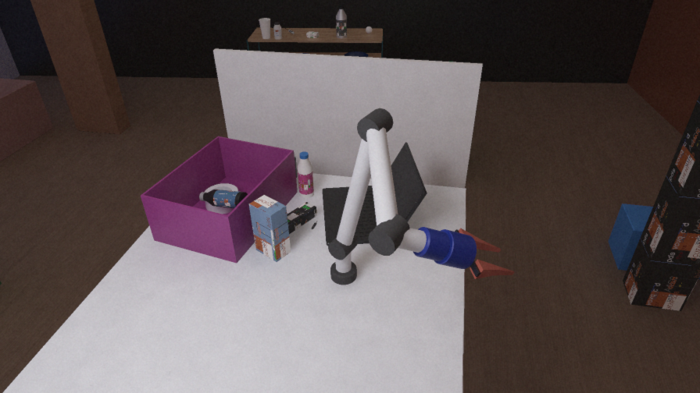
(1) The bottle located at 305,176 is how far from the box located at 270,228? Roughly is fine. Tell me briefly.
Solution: About 0.3 metres.
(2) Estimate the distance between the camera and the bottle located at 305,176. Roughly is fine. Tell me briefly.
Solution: Depth: 1.7 metres.
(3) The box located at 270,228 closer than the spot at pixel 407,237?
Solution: No.
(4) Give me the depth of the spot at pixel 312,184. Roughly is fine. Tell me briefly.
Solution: Close to 1.7 metres.
